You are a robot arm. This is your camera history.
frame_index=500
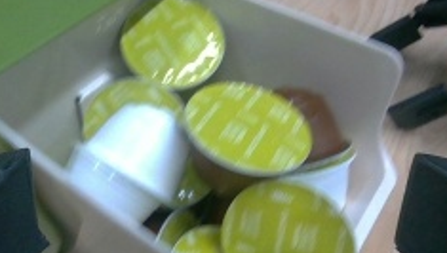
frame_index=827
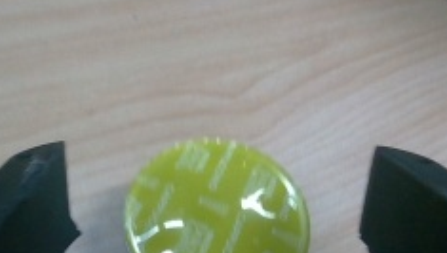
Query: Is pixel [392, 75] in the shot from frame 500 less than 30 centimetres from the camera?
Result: Yes.
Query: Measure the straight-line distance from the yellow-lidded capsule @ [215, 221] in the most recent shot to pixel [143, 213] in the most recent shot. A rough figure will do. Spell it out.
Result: Two centimetres.
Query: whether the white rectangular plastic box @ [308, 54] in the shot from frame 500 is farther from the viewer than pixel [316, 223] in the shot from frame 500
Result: Yes.
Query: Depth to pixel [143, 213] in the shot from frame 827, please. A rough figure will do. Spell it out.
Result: Twelve centimetres.
